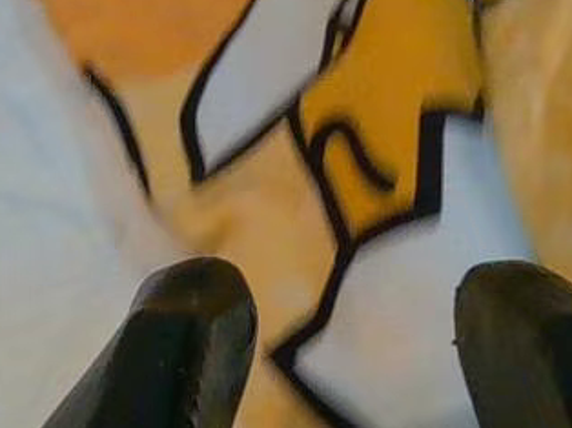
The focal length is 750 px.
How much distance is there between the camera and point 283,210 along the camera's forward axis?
7.66 inches

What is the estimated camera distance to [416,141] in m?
0.174

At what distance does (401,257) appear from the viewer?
0.537 feet

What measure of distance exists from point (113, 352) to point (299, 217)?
118 mm

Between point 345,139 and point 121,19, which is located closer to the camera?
point 345,139

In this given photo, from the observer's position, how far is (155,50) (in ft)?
0.929

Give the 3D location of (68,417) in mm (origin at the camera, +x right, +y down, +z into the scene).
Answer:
(-20, 19, 68)

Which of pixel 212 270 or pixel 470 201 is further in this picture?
pixel 470 201

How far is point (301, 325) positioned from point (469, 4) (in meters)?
0.112

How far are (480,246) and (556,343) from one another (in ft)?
0.279

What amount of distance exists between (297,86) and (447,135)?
0.064 meters

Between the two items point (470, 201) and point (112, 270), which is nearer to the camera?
point (470, 201)

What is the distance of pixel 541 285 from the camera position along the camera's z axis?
97 mm

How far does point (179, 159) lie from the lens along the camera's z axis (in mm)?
240

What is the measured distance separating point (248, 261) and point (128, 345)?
11.9 cm

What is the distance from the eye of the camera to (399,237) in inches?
6.53

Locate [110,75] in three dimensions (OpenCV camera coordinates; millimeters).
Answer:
(-66, -52, 280)

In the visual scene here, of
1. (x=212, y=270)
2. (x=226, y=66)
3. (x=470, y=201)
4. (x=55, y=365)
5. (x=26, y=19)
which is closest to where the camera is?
(x=212, y=270)

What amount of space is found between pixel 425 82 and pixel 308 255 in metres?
0.052

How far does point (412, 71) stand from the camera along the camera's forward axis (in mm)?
186

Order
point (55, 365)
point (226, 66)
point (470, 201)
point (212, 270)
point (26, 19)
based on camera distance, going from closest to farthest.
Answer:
point (212, 270) < point (470, 201) < point (55, 365) < point (226, 66) < point (26, 19)

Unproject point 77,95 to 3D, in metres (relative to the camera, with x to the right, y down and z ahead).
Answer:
(-0.082, -0.046, 0.293)

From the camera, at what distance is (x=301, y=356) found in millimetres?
166
